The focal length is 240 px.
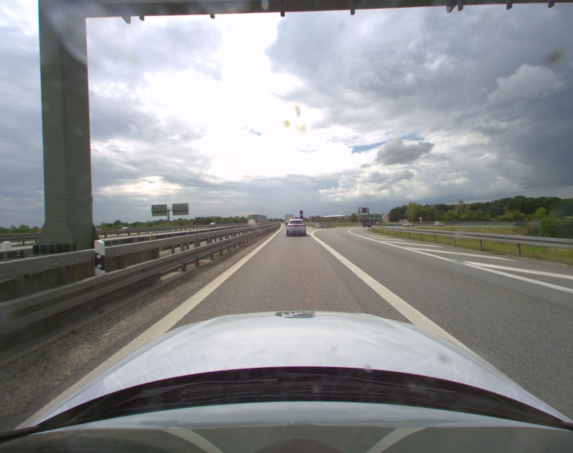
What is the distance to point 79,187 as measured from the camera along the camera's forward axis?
184 inches

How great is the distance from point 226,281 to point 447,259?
7.84 m

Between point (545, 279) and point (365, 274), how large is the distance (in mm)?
4110

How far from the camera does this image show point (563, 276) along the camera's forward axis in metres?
5.91

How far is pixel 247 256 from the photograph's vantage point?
34.4 ft

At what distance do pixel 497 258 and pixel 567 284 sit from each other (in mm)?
3769

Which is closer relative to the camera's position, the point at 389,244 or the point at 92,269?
the point at 92,269

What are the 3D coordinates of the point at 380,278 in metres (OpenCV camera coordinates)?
(2.33, 1.26, 6.01)

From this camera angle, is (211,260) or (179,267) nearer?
(179,267)

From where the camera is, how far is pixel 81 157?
4762 mm

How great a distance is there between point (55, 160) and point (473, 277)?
9347mm

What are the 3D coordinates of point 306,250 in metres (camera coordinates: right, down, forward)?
(1.02, 1.18, 12.00)

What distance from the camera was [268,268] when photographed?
7779 millimetres

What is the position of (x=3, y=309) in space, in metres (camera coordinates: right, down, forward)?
(-2.92, 0.85, 2.63)

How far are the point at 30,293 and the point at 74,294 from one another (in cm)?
44

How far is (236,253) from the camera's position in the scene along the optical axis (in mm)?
12274

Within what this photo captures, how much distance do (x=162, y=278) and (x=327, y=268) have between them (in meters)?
4.67

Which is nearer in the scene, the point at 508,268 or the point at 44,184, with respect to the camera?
the point at 44,184

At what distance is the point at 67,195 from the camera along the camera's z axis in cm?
449

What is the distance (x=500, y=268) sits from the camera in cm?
701

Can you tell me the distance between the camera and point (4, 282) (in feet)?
10.1

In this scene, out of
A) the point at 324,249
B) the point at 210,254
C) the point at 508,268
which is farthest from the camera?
the point at 324,249

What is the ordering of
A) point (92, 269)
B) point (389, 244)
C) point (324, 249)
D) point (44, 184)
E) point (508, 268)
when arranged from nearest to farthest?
point (92, 269), point (44, 184), point (508, 268), point (324, 249), point (389, 244)
